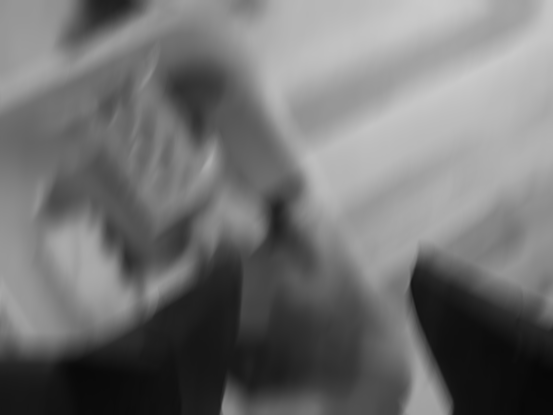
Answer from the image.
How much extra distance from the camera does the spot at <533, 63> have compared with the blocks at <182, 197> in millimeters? approximately 83 millimetres
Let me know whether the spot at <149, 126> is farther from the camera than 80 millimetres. yes
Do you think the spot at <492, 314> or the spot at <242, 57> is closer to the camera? the spot at <492, 314>
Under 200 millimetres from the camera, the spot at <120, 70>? yes
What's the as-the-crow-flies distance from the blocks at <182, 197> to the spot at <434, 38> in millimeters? approximately 200 millimetres
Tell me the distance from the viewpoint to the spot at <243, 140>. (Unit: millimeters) approximately 189 millimetres
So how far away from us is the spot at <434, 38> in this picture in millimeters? approximately 247 millimetres
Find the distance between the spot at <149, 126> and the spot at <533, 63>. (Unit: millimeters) approximately 260 millimetres
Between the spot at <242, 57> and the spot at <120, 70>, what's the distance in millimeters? approximately 55 millimetres
